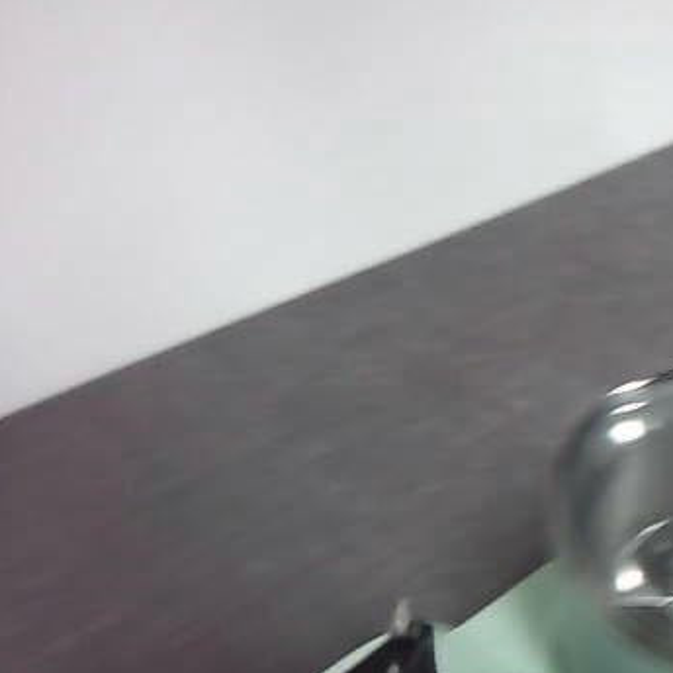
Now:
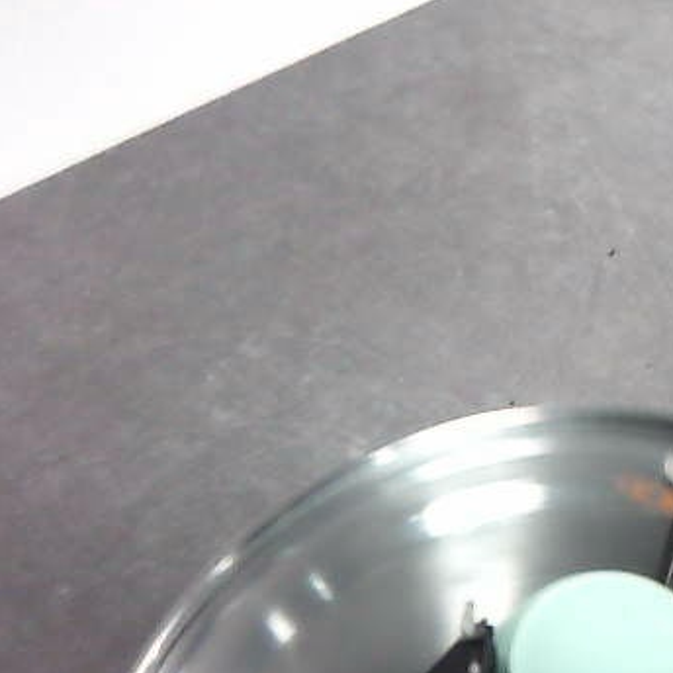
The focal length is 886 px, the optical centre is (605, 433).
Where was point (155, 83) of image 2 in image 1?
[480, 196]
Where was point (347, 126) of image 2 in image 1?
[602, 230]
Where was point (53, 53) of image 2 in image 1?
[427, 173]
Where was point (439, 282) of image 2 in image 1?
[662, 333]
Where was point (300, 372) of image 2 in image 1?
[569, 380]
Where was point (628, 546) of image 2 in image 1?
out of view
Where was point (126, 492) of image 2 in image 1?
[463, 437]
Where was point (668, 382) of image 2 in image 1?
out of view
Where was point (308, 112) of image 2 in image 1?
[576, 220]
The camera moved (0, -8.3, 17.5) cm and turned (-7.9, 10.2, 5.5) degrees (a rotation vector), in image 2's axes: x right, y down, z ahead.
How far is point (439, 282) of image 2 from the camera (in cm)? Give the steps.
In image 1: (662, 333)
Lens distortion: small
Corrected for the turn = (662, 333) rotated by (7.9, -10.2, -5.5) degrees = (487, 208)
Parallax in y = 208 - 282 = -74 px
Pixels from centre = 208 - 433 = -225 px
Depth = (focal length * move down - pixels from centre * move ahead) / parallax = (886 * (-8.3) - (-225) * 17.5) / (-74) = (-7353.8 - (-3937.5)) / (-74) = -3416.3 / (-74) = 46.2 cm
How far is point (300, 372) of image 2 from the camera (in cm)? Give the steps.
In image 1: (569, 380)
Lens distortion: small
Corrected for the turn = (569, 380) rotated by (7.9, -10.2, -5.5) degrees = (395, 264)
Parallax in y = 264 - 372 = -108 px
Pixels from centre = 264 - 433 = -169 px
Depth = (focal length * move down - pixels from centre * move ahead) / parallax = (886 * (-8.3) - (-169) * 17.5) / (-108) = (-7353.8 - (-2957.5)) / (-108) = -4396.3 / (-108) = 40.7 cm
